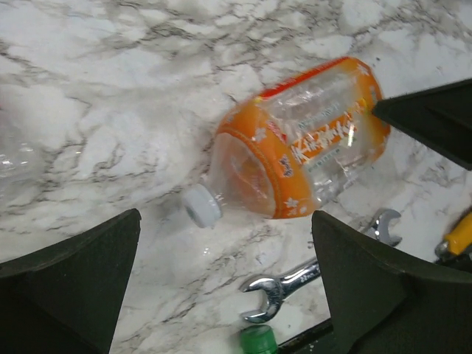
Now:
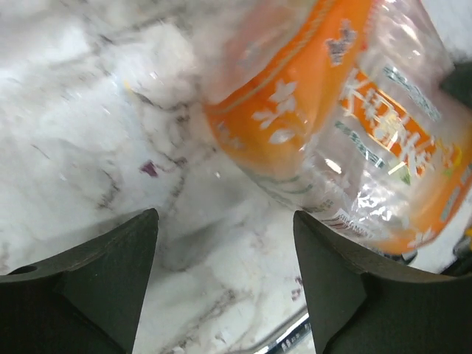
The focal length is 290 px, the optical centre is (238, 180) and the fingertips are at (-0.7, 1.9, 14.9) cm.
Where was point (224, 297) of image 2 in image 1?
[263, 229]
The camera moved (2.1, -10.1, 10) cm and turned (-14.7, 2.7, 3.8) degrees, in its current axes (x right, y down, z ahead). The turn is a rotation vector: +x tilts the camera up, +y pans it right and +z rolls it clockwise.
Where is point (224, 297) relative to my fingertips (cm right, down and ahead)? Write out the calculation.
Same point in image 1: (263, 229)
Lens distortion: small
Without the rotation = (263, 229) rotated by (14.7, -2.7, -3.8) degrees = (250, 153)
Disparity in y = 153 - 297 = -144 px
Pixels from centre = 153 - 180 = -27 px
Depth = (focal length * move down - pixels from centre * move ahead) / disparity = (290 * (-10.1) - (-27) * 10) / (-144) = (-2929 - (-270)) / (-144) = -2659 / (-144) = 18.5 cm
Right of the camera = (x - centre x) * depth / focal length = (224 - 238) * 18.5 / 290 = -0.9 cm
Down from the camera = (y - centre y) * depth / focal length = (297 - 180) * 18.5 / 290 = 7.5 cm
Offset = (right, down, depth) - fingertips = (-0.9, 7.5, 18.5) - (-0.7, 1.9, 14.9) = (-0.2, 5.6, 3.6) cm
Would the fingertips close on that exact spot? no
